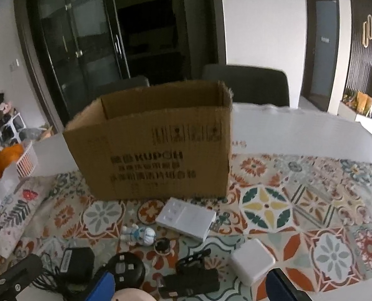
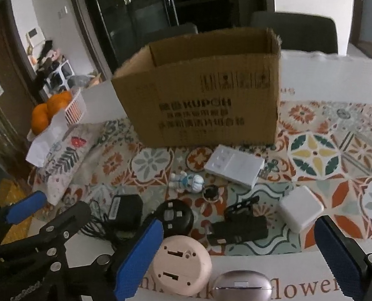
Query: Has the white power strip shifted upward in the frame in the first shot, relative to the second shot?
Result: no
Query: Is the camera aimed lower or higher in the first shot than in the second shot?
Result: higher
